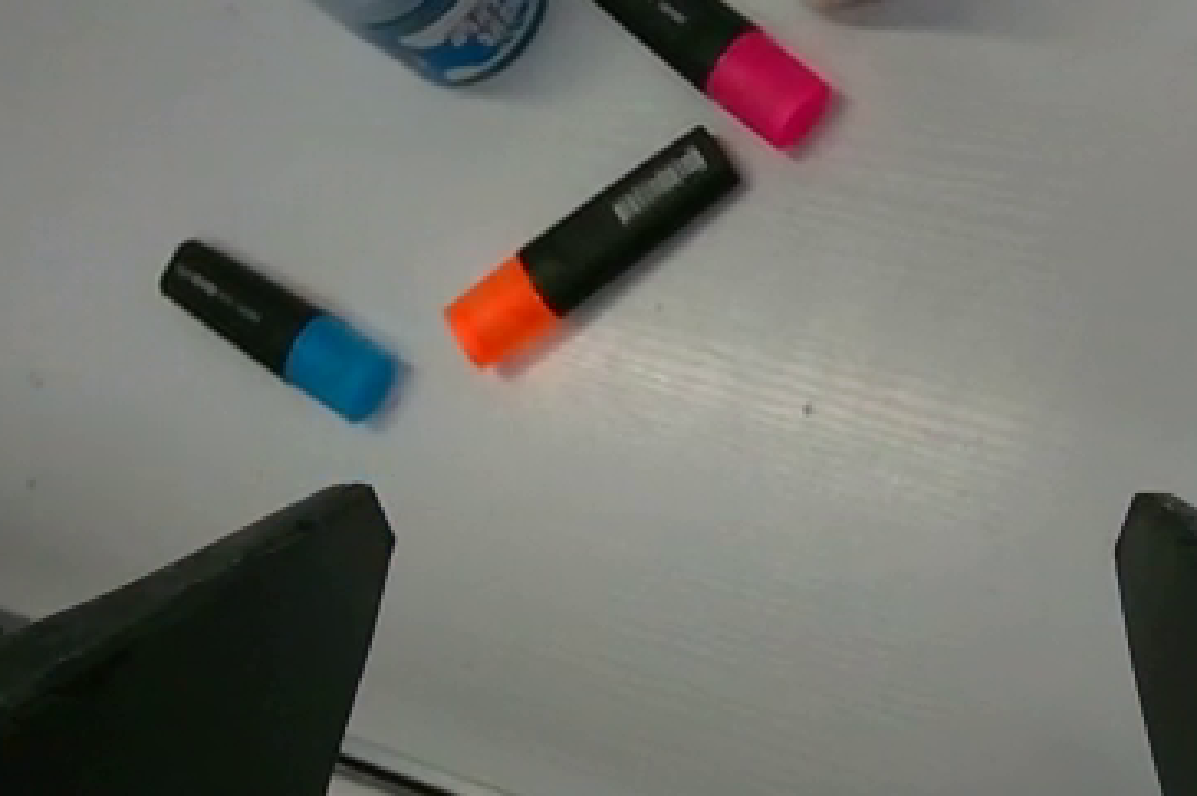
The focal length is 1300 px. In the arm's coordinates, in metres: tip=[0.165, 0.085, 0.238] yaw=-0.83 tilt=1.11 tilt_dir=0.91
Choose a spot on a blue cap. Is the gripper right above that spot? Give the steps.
Blue cap: at (346, 370)
Spot straight below the gripper: (1048, 583)
Offset right in the picture ≈ -0.226 m
Offset up in the picture ≈ 0.071 m
Picture right, in the arm's axes = (cos(yaw), sin(yaw)) = (cos(-0.83), sin(-0.83)) = (0.675, -0.738)
Picture up, in the arm's axes = (-sin(yaw), cos(yaw)) = (0.738, 0.675)
Move = offset right * picture right + offset up * picture up = -0.226 * (0.675, -0.738) + 0.071 * (0.738, 0.675) = (-0.100, 0.215) m
Goal = tip + move = (0.165, 0.085) + (-0.100, 0.215) = (0.065, 0.300) m
Distance to move = sqrt((-0.100)^2 + 0.215^2) = 0.237 m
Lined up (within 0.02 m)? 0.237 >= 0.02, so no
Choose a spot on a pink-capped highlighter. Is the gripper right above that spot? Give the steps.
Pink-capped highlighter: at (688, 31)
Spot straight below the gripper: (1048, 583)
Offset right in the picture ≈ -0.104 m
Offset up in the picture ≈ 0.172 m
Picture right, in the arm's axes = (cos(yaw), sin(yaw)) = (cos(-0.83), sin(-0.83)) = (0.675, -0.738)
Picture up, in the arm's axes = (-sin(yaw), cos(yaw)) = (0.738, 0.675)
Move = offset right * picture right + offset up * picture up = -0.104 * (0.675, -0.738) + 0.172 * (0.738, 0.675) = (0.057, 0.193) m
Goal = tip + move = (0.165, 0.085) + (0.057, 0.193) = (0.222, 0.278) m
Distance to move = sqrt(0.057^2 + 0.193^2) = 0.201 m
Lined up (within 0.02 m)? 0.201 >= 0.02, so no
